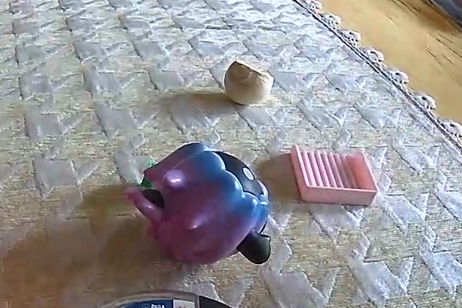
In the picture, would the pink ridged tray seen at (335, 175) be moved right or left to get to the purple-and-blue toy? left
To place the pink ridged tray seen at (335, 175) at the cream figurine, which direction across the image would it travel, left or right? left
Versus the cream figurine, is the purple-and-blue toy closer or farther in camera depth? closer
From what you can see, is the cream figurine too wide to fit between fingers opened to 0.07 metres? Yes or no? no
quick one: in the image, would the cream figurine go down or up to get to the purple-and-blue toy? down
To be placed on the cream figurine, does the pink ridged tray seen at (335, 175) have to go down or up in the frame? up
